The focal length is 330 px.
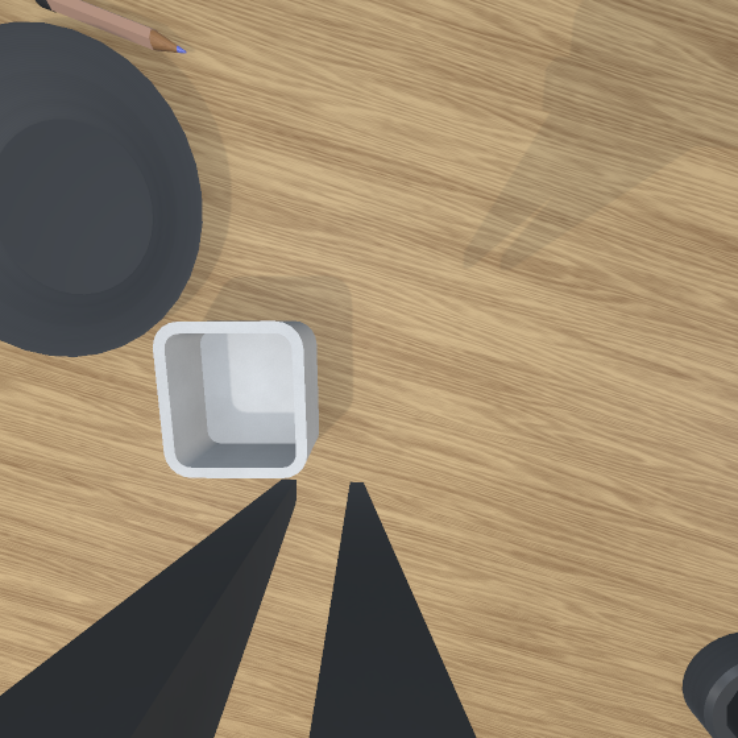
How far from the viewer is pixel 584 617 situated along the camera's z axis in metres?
0.247

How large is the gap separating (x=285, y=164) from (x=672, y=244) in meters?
0.248

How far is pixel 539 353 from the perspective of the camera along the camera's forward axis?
0.715 feet

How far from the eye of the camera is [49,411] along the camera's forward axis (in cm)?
23.1

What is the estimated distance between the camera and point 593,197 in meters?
0.203

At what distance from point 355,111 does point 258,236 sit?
9.5cm

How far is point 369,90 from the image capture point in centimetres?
19.6

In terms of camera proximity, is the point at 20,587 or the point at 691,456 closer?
the point at 691,456

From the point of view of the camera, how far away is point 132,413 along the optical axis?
230 mm

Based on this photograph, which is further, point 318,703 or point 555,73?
point 555,73

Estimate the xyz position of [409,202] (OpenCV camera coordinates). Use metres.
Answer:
(0.025, -0.105, 0.205)

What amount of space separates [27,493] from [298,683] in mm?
253

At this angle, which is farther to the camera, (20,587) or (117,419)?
(20,587)

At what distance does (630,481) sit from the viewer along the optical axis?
0.755 feet

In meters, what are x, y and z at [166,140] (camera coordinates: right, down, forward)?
(-0.116, -0.132, 0.188)

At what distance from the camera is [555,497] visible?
23.3cm

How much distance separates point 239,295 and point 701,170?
0.298 m
